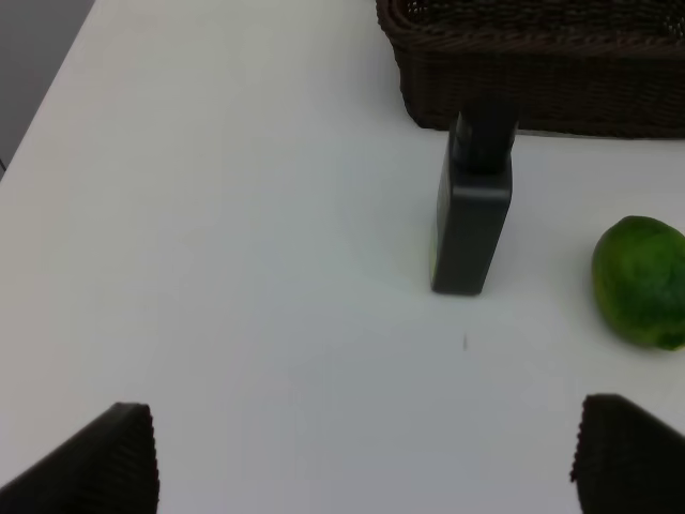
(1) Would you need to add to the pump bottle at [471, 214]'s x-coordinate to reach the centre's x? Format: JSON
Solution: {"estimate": "no"}
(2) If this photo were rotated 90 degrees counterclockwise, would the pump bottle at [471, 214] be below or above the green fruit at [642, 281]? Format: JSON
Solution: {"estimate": "below"}
